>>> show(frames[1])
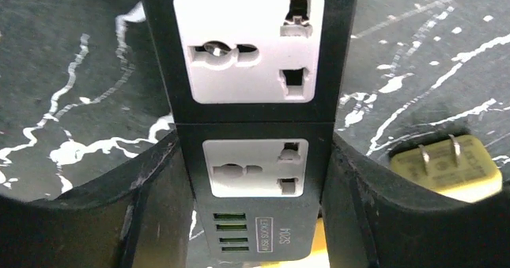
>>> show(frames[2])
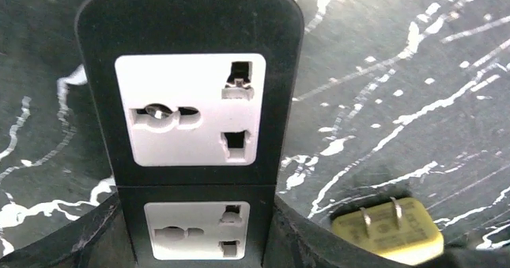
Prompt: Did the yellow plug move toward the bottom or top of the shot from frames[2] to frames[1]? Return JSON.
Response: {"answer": "top"}

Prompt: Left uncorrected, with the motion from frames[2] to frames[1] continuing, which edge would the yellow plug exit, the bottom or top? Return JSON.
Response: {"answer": "top"}

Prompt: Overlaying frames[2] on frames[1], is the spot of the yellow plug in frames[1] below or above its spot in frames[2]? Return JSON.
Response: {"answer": "above"}

